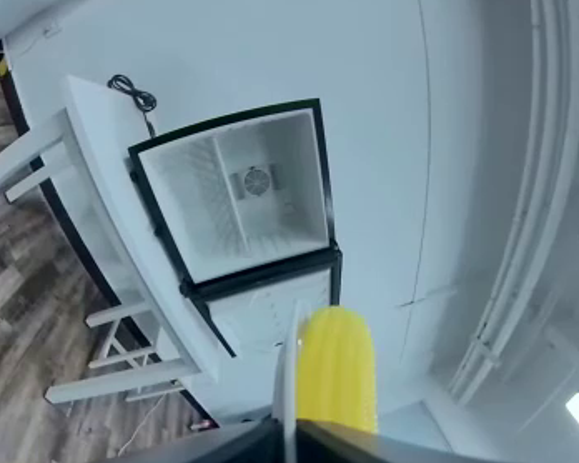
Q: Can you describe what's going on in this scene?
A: The view is tilted, showing an open, empty cooler or mini fridge with a white interior and dark trim on a white table against a pale wall. A ridged yellow gripper finger reaches in from the bottom edge. There is wood-look flooring to the left and pipes run along the upper part of the room on the right.
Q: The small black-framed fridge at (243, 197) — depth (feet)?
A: 2.8
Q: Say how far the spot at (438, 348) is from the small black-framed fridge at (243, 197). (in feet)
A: 9.0
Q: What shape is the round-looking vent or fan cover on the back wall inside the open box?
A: A circle
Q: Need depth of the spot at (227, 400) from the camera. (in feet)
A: 5.8
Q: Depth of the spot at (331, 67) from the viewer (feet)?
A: 3.9
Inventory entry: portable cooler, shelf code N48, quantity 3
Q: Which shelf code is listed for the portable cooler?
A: The listed shelf code is N48.
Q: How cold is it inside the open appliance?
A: I can't tell its temperature from a photo.
